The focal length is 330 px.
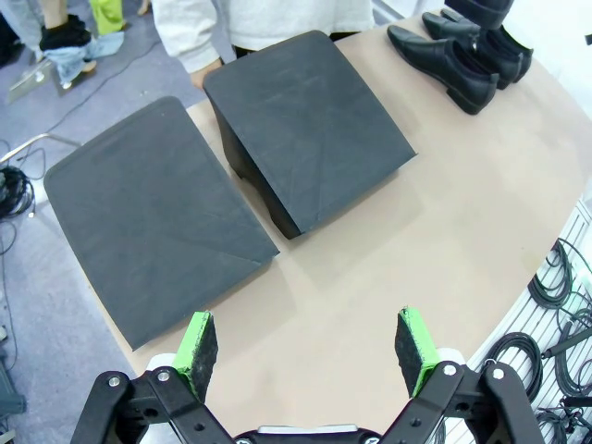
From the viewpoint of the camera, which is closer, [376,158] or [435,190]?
[376,158]

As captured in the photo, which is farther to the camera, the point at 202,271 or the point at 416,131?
the point at 416,131

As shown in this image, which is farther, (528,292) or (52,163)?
(52,163)

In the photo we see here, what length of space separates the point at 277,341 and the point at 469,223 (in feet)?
1.160

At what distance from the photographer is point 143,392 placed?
3.41 inches

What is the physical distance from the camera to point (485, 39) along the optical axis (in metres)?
0.534

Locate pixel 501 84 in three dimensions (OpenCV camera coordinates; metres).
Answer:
(0.454, -0.344, 0.604)

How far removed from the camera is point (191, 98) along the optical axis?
1498mm

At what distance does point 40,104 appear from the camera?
1.441 m

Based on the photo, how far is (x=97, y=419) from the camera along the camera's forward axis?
69 mm

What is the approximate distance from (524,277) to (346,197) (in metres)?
0.344

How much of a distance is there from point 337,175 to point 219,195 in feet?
0.505

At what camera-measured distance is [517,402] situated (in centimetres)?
7.2

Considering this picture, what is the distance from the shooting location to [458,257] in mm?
475

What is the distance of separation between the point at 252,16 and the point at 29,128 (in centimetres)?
170.9

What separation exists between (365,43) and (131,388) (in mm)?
736

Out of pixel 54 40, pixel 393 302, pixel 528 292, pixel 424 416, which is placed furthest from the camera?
pixel 54 40

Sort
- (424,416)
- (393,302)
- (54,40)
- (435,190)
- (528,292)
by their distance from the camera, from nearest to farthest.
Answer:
(424,416) → (393,302) → (435,190) → (528,292) → (54,40)

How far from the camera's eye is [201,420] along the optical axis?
75mm

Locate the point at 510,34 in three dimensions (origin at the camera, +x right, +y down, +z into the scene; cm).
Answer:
(43.6, -42.2, 50.5)

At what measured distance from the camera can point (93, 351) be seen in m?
1.073

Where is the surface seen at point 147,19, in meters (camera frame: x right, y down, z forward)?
(-1.030, -1.448, 1.723)

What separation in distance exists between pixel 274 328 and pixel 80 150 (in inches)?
13.30
